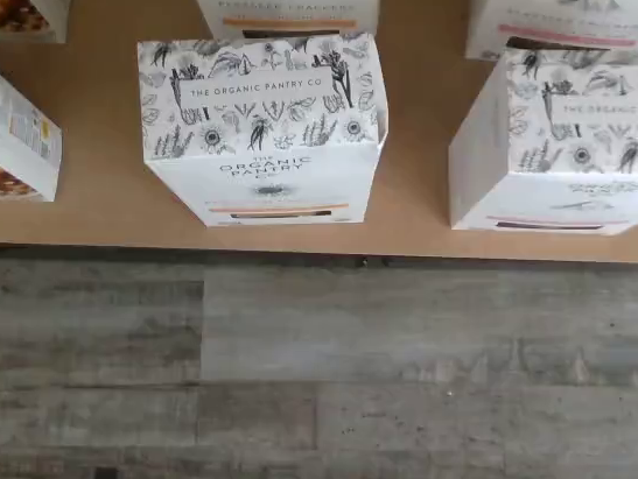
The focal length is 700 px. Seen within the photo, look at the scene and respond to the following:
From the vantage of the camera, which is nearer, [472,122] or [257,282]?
[472,122]

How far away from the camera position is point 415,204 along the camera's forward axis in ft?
1.75

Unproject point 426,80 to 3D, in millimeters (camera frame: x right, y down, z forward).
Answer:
(84, -124, 549)

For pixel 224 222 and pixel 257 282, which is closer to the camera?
pixel 224 222

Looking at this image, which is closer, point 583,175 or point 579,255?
point 583,175

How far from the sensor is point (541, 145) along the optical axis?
13.79 inches

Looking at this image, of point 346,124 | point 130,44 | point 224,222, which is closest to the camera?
point 346,124

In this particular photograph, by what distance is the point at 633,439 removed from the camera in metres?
0.56

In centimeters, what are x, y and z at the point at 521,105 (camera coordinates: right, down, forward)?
(10.1, -6.7, 35.3)

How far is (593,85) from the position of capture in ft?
1.16

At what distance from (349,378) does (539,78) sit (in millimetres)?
310

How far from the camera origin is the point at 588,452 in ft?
1.85

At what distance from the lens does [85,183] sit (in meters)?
0.54

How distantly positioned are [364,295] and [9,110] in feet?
0.99

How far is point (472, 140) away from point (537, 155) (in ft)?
0.31

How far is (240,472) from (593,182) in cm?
36.2

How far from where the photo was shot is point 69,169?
0.54 metres

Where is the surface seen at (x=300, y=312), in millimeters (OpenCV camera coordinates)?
(-16, 62, 591)

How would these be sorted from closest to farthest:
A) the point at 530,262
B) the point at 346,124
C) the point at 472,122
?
the point at 346,124 → the point at 472,122 → the point at 530,262

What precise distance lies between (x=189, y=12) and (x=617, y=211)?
0.35 meters

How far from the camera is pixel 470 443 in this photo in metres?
0.57

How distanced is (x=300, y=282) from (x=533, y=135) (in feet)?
0.95

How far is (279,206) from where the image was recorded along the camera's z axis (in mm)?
461
